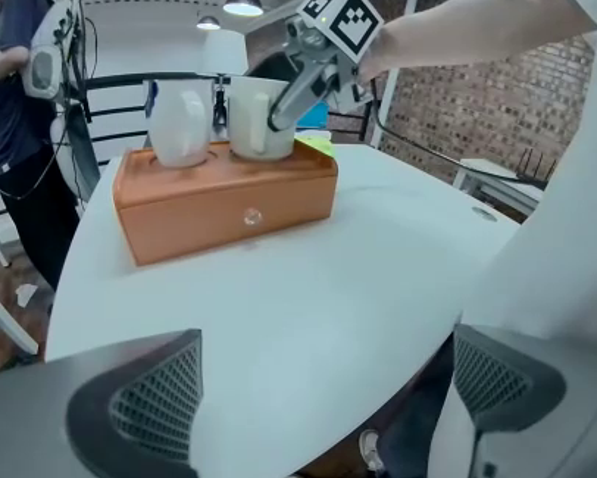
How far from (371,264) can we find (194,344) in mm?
213

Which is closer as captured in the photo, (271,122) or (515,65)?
(271,122)

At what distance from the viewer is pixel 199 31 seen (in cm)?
334.3

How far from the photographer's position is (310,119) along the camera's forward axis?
3.032 ft

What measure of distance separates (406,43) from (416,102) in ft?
7.54

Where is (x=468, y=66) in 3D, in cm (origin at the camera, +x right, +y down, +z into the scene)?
(149.3, -155.4, 131.5)

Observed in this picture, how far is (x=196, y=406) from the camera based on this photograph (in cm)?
7.7

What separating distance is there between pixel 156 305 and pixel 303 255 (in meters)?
0.15

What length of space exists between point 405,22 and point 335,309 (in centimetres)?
35.3

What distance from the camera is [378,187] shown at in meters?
0.45

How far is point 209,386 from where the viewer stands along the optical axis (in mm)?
137

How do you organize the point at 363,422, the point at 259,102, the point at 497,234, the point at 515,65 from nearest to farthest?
the point at 363,422 < the point at 259,102 < the point at 497,234 < the point at 515,65

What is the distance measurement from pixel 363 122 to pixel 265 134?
255.6cm

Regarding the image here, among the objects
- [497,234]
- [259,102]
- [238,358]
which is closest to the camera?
[238,358]

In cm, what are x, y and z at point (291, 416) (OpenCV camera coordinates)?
(-0.7, 11.6, 12.7)

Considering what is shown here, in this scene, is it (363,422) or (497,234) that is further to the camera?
(497,234)

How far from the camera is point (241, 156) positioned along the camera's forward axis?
267mm

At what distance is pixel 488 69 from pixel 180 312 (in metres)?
2.49

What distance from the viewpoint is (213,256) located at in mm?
233

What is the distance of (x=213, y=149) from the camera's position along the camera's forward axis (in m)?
0.29

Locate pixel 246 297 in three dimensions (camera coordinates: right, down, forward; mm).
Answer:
(-47, 53, 200)

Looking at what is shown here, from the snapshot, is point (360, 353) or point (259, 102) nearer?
point (360, 353)

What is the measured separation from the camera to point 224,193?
21.1 cm
